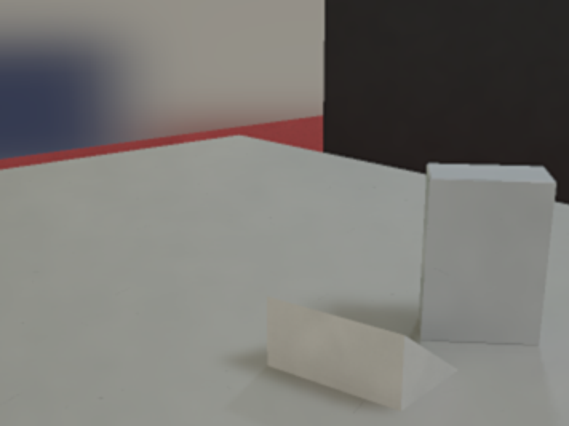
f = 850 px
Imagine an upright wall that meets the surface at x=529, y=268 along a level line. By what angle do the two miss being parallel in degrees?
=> 0
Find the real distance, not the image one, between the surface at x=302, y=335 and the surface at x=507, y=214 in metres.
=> 0.118
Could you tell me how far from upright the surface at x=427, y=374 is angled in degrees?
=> 0
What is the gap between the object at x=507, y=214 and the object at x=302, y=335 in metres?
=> 0.019
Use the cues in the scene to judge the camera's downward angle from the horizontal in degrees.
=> 15
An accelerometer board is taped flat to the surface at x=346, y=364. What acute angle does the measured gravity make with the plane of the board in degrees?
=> 0
